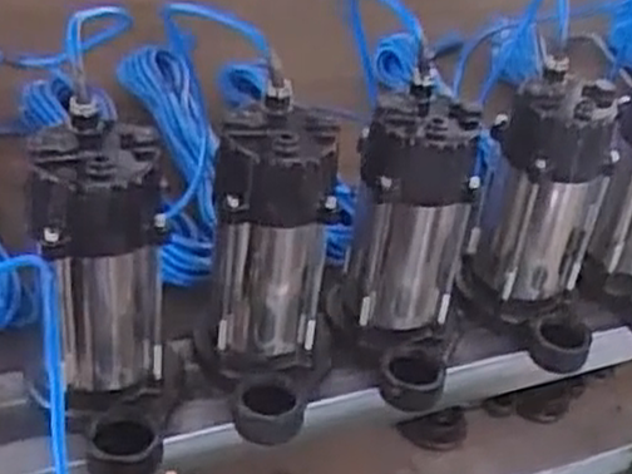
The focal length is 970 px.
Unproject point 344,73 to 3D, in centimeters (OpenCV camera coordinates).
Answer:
(3.9, -22.1, 132.4)

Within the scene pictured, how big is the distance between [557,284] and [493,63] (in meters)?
0.259

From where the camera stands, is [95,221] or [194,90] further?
[194,90]

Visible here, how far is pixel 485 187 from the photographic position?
889 millimetres

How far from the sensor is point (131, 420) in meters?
0.752

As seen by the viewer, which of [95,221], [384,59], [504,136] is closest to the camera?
[95,221]

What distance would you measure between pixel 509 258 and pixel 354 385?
0.192 m

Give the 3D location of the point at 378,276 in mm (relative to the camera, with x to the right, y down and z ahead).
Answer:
(55, 35, 854)

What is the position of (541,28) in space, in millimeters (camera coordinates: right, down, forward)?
(227, -210, 977)

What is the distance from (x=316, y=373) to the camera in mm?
831

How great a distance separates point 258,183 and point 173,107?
44.0 cm

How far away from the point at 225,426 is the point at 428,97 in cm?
31.6

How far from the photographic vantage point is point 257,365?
0.806 metres

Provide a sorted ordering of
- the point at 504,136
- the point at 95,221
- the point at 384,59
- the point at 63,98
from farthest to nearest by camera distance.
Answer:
the point at 384,59 > the point at 63,98 > the point at 504,136 > the point at 95,221

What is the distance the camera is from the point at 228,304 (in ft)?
2.633

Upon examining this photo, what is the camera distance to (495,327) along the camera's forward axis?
3.026 ft

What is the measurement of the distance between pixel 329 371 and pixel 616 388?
4.374 ft

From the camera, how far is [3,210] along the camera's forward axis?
1.034 metres

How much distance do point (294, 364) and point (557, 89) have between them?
31.8 centimetres

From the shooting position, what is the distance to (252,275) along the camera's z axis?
32.52 inches

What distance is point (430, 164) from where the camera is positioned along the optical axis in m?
0.752

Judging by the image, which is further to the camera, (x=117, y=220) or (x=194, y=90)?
(x=194, y=90)
